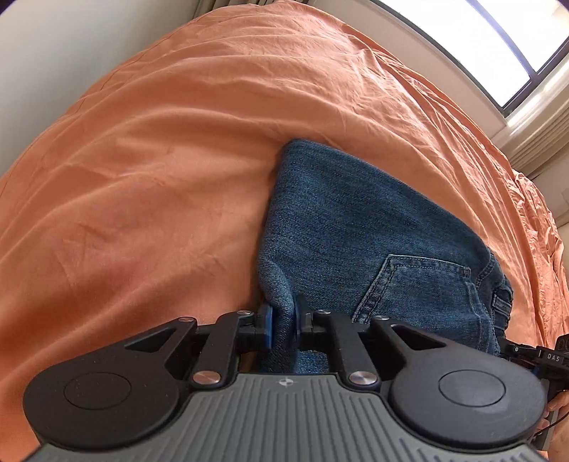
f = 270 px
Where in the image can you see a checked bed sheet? No checked bed sheet in view
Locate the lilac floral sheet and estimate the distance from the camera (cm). Not visible
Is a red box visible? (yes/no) No
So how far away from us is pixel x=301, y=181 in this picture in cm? 16.6 cm
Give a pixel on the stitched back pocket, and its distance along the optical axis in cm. x=420, y=291, 16.5 cm
